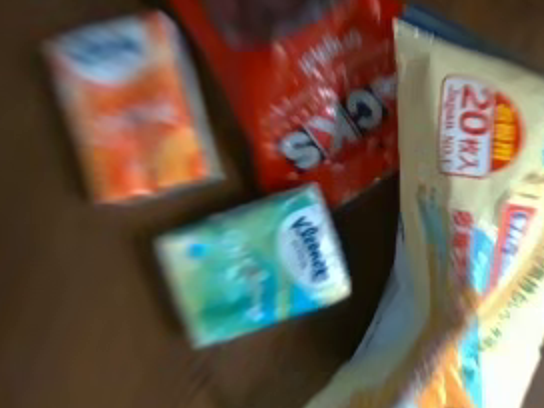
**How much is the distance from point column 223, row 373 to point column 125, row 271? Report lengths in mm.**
69 millimeters

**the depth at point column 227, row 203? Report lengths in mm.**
328 millimeters

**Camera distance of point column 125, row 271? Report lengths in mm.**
335 millimeters

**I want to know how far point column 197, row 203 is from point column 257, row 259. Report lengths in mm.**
44 millimeters

